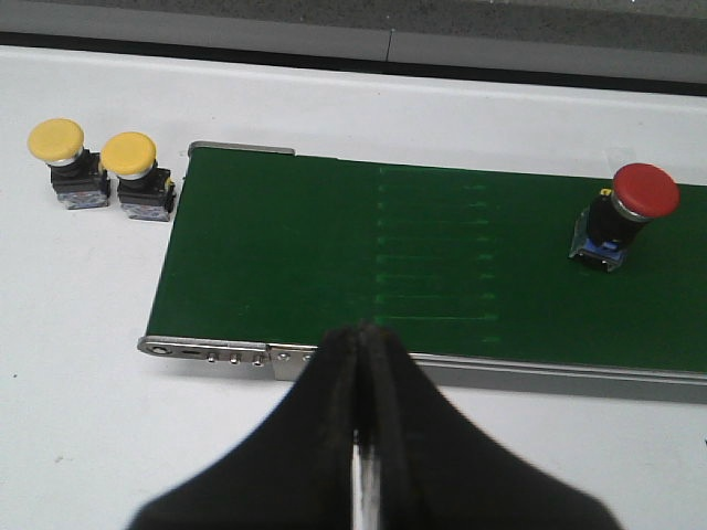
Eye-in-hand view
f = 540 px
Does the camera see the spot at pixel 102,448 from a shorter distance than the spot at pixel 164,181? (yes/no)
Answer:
yes
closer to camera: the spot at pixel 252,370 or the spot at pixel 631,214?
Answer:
the spot at pixel 631,214
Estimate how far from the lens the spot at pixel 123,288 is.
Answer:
around 16.6 inches
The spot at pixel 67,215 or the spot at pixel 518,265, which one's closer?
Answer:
the spot at pixel 518,265
